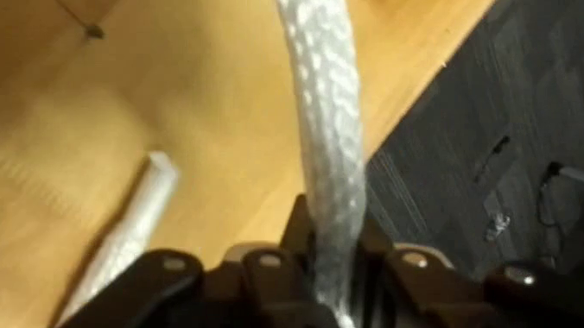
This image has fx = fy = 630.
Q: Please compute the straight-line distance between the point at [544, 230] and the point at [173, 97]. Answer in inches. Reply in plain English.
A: The distance separating the point at [544, 230] and the point at [173, 97] is roughly 111.2 inches.
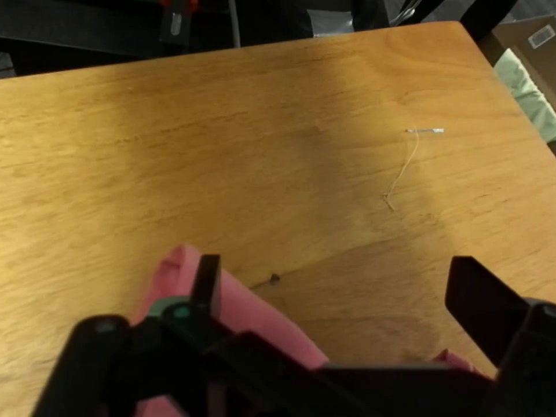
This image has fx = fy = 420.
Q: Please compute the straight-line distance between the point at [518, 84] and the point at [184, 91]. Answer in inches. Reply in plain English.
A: The distance separating the point at [518, 84] and the point at [184, 91] is roughly 58.7 inches.
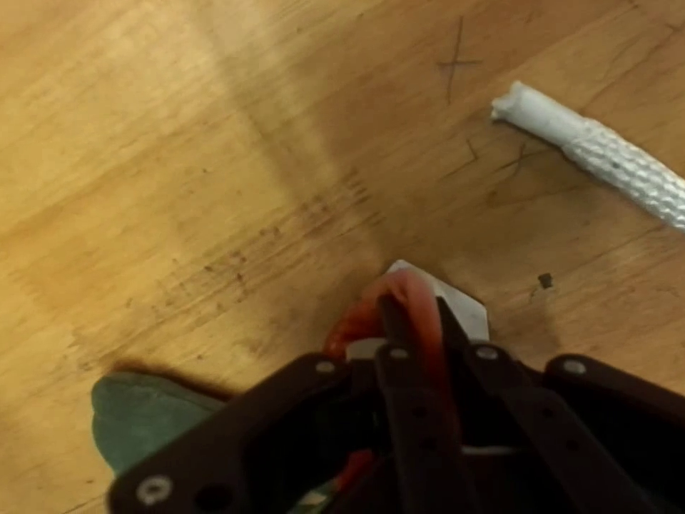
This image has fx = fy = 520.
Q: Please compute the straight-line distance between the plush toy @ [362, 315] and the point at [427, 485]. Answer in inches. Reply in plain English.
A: The distance separating the plush toy @ [362, 315] and the point at [427, 485] is roughly 3.9 inches.
